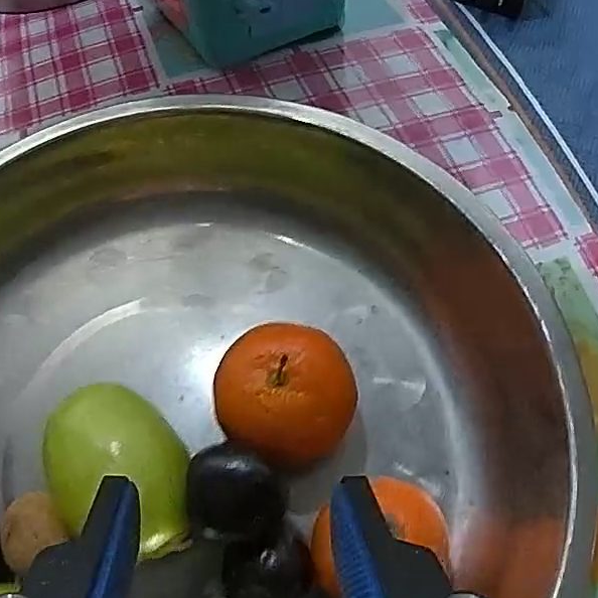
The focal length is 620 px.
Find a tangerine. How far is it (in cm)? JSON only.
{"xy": [285, 387], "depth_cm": 15.4}
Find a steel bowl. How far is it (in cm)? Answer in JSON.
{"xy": [134, 237], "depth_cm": 21.2}
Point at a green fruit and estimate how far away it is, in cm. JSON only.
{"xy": [101, 432], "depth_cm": 15.1}
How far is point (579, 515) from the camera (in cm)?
13.3
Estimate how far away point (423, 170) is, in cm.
17.5
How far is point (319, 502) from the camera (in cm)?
17.3
